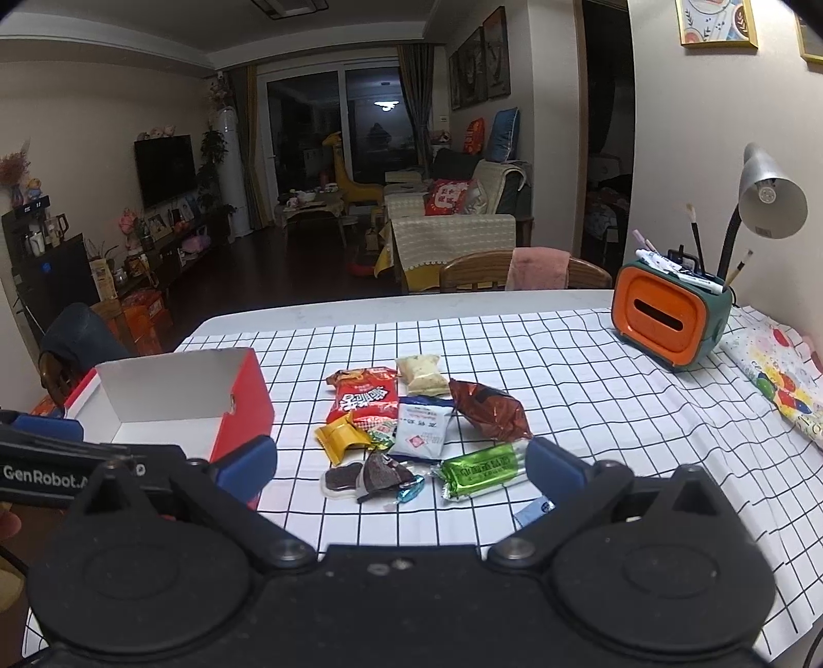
**To get to the red bag at (444,193), which way along the depth axis does the box at (207,402) move, closer to the camera or farther from it?**
farther

**The box at (207,402): which way does the dark packet at (489,409) have to move to get there, right or left?**
left

**If the gripper picked up the red bag at (444,193), would it bring it closer to the camera or farther from the camera to place it at the yellow packet at (338,434)?**
closer

**In the frame, which way do you look from the red bag at (444,193) to find the box at (207,402): down or up?**
down

**In the wrist camera image, does the box at (207,402) need to be moved right or left to be at the red bag at (444,193)?**
right

**Up or down: where is the dark packet at (489,409) in the image relative to the red bag at (444,193)?**
down

**Should the yellow packet at (338,434) go down or up in the frame in order to reach the red bag at (444,193)?**
up

